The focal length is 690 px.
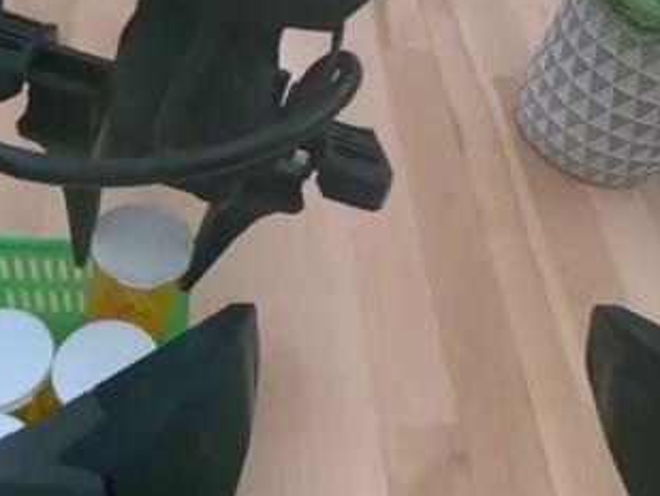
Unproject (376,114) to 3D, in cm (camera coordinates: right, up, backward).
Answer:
(3.6, 10.1, -52.5)

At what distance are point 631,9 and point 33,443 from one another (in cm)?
44.6

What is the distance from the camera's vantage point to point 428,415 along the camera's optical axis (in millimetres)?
392

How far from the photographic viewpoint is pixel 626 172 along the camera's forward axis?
0.511 m

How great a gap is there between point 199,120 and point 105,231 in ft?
0.366

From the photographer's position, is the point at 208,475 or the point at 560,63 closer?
the point at 208,475

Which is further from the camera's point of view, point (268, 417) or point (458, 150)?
point (458, 150)

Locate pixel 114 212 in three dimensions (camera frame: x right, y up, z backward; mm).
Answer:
(-97, 16, -318)

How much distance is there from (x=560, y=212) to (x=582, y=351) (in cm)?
11.3

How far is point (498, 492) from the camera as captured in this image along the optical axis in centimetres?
37.4

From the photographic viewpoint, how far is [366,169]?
0.288 metres

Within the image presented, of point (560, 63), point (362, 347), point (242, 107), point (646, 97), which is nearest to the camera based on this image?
point (242, 107)

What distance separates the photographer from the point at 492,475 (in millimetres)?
379

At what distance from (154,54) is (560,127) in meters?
0.360

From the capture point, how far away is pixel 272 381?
0.388 metres

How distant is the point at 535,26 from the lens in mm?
630

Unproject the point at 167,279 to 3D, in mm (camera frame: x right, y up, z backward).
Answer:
(-71, -13, -309)

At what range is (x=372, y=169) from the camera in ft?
0.952

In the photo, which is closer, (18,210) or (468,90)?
(18,210)

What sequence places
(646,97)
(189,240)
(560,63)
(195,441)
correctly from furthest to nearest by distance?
1. (560,63)
2. (646,97)
3. (189,240)
4. (195,441)

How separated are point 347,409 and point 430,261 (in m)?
0.119

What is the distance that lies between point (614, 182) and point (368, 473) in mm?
301

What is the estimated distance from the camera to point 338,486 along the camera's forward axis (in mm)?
361
